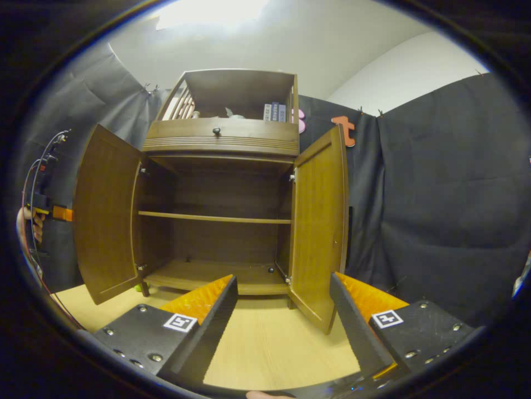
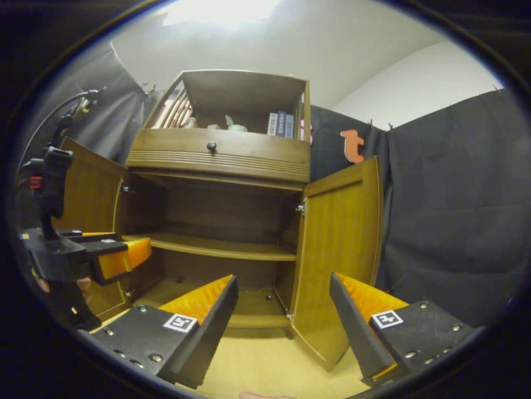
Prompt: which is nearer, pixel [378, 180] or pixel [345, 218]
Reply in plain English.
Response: Should be pixel [378, 180].

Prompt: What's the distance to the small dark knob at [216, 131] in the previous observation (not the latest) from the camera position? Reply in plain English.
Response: Somewhere near 52.4 cm.

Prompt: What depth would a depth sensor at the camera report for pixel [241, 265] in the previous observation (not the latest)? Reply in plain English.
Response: Its depth is about 85.5 cm.

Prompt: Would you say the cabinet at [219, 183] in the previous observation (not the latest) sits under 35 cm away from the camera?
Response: no

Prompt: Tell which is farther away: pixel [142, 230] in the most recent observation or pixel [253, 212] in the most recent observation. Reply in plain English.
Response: Farther: pixel [253, 212] in the most recent observation

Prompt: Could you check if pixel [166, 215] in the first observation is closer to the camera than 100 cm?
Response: yes

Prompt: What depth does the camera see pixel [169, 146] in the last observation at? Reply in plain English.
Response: Around 44.2 cm.

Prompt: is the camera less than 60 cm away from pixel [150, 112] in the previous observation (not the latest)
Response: no

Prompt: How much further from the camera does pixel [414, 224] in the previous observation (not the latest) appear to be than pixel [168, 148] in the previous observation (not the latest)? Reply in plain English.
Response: Pixel [414, 224] in the previous observation (not the latest) is 21.1 cm farther back.

